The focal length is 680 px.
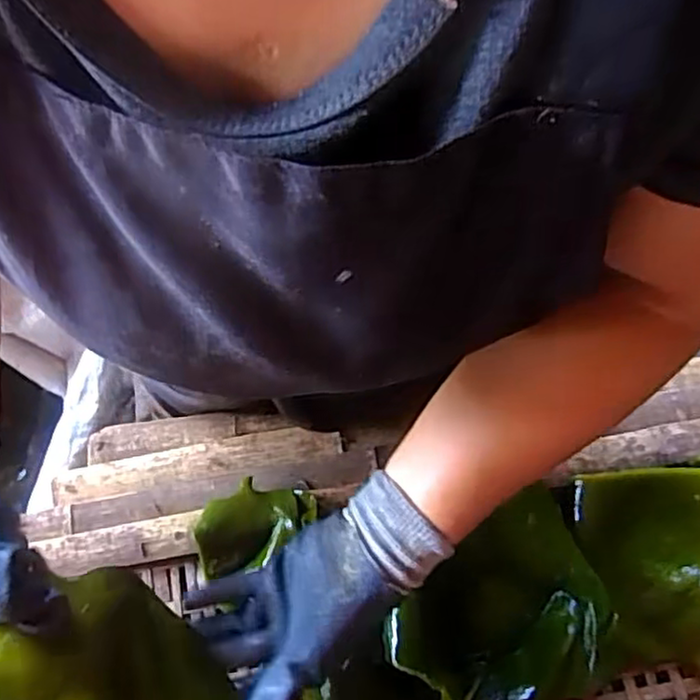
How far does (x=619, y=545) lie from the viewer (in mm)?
575

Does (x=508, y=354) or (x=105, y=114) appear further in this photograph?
(x=508, y=354)

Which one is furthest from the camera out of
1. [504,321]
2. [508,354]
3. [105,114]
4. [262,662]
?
[262,662]

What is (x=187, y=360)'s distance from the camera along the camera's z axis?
30.1cm

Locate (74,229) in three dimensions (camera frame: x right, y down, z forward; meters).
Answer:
(-0.105, -0.044, 0.261)

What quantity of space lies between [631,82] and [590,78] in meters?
0.011

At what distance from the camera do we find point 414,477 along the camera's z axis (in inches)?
15.69

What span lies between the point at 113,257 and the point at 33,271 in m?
0.039

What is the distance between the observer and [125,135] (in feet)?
0.728

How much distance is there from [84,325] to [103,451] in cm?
38.8

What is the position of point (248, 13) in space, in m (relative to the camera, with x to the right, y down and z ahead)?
(-0.030, -0.094, 0.212)

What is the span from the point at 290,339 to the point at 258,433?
0.383 m

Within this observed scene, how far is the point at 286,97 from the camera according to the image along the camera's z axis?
0.230 meters

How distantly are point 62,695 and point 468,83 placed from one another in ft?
1.156

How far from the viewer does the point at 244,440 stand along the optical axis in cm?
64.0

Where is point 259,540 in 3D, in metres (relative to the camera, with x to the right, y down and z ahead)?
(-0.077, 0.160, 0.549)

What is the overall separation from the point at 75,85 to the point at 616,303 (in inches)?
10.22

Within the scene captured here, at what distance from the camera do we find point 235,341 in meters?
0.281

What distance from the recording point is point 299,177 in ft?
0.687

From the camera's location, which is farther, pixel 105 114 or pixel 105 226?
pixel 105 226

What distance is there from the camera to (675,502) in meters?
0.587

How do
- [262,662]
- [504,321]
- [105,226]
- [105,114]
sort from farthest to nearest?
1. [262,662]
2. [504,321]
3. [105,226]
4. [105,114]
